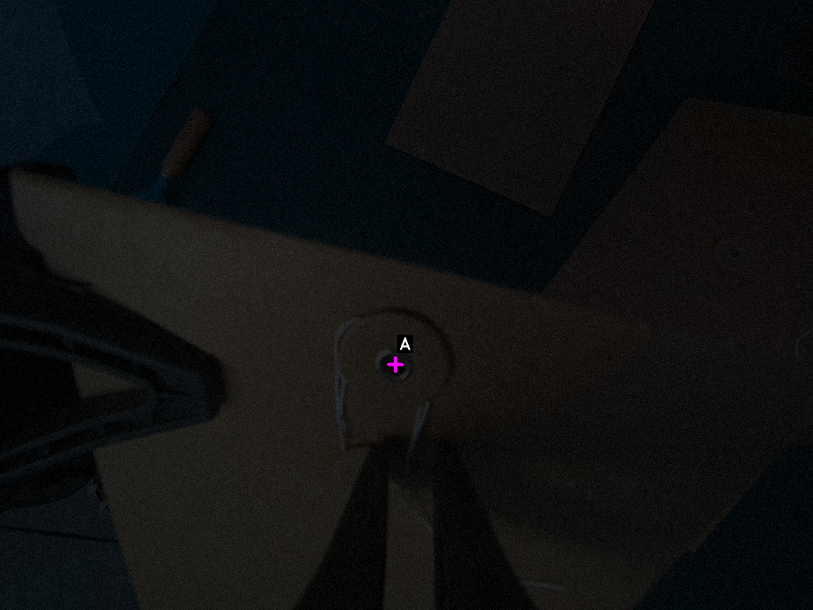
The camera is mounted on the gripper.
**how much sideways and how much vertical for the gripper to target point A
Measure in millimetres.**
left: 3 millimetres, up: 32 millimetres

